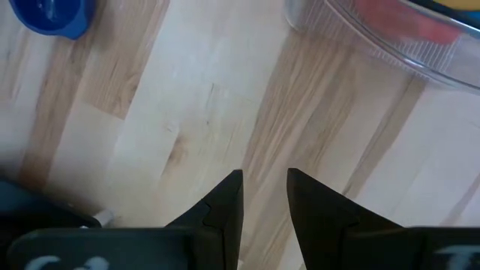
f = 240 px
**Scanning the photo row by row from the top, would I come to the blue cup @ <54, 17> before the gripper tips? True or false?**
True.

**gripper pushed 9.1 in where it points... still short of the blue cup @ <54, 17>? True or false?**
false

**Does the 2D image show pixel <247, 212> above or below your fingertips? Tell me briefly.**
Pixel <247, 212> appears below the fingertips in the 2D image.

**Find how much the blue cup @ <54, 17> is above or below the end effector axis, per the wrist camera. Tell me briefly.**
Around 3.1 in up, I think.

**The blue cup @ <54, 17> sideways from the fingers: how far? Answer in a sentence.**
I'd say 5.8 in left.

